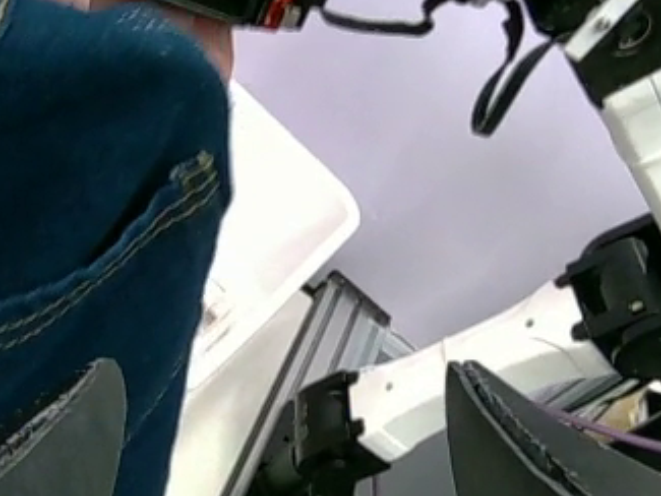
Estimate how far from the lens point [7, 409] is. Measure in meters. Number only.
0.228
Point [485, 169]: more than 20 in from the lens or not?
yes
